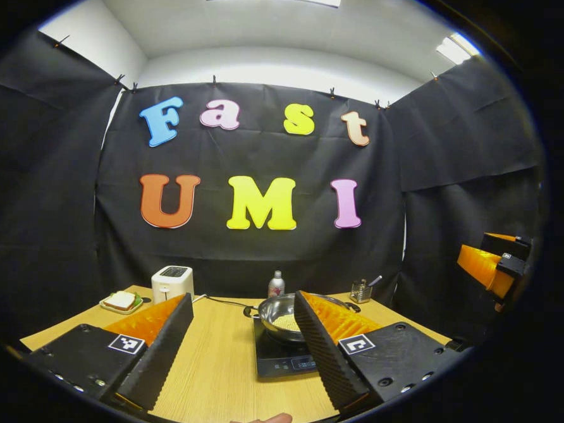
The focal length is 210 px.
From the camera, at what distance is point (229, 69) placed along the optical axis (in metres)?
1.120

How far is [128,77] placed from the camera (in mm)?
823

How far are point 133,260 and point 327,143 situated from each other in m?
1.294

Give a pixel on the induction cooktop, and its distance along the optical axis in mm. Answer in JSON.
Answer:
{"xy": [282, 358], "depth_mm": 360}

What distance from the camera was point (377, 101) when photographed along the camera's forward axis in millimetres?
1309

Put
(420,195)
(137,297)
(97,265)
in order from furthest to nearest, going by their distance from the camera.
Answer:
(420,195) → (97,265) → (137,297)

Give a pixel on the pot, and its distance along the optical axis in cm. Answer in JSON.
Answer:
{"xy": [282, 316], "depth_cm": 54.0}

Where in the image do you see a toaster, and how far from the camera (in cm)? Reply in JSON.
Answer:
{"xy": [172, 282], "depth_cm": 55.8}

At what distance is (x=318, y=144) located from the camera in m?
1.118

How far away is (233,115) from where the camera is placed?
39.82 inches

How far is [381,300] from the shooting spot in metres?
0.944

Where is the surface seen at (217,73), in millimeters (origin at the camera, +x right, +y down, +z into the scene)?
(-410, -1143, 1090)

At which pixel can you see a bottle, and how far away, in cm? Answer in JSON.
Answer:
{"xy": [275, 284], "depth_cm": 70.5}

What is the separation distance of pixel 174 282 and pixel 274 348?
39.9 centimetres

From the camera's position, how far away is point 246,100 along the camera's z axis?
3.407 ft

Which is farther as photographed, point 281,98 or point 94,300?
point 281,98

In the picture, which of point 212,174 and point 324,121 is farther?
point 324,121

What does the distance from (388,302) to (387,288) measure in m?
0.106

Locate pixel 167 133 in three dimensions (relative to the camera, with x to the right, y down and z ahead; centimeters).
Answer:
(-61.0, -49.1, 89.9)

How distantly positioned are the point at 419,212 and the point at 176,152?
4.539 ft

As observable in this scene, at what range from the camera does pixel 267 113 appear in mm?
1055
